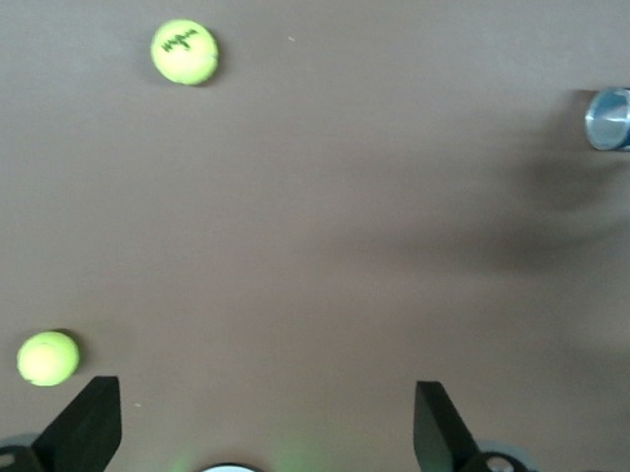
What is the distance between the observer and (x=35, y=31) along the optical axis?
55.5 centimetres

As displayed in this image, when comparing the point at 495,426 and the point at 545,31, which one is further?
the point at 495,426

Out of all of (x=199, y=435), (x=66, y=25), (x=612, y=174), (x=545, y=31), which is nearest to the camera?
(x=66, y=25)

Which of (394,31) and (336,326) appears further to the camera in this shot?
(336,326)

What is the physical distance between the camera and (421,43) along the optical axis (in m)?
0.60

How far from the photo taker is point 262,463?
744mm

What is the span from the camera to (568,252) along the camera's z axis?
0.70 meters

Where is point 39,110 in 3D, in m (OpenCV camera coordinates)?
(-0.329, -0.150, 0.579)

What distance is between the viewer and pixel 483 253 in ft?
2.25

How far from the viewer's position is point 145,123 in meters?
0.59

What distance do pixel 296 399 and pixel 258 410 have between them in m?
0.06

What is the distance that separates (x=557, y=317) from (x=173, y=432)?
0.57 metres

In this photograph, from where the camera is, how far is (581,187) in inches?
26.45

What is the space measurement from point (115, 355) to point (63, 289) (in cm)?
11.3

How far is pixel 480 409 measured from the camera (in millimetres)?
753

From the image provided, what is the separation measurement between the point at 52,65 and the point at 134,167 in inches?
5.86

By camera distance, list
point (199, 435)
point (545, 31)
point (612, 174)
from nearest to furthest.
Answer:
point (545, 31) → point (612, 174) → point (199, 435)

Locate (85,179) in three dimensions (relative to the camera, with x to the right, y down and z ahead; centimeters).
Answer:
(-28.4, -7.0, 60.7)

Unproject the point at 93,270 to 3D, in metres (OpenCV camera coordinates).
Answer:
(-0.287, 0.044, 0.639)

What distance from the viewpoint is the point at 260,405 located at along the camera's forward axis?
0.72 meters

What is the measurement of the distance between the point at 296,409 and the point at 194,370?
0.16 metres

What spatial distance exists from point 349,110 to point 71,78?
33.3cm
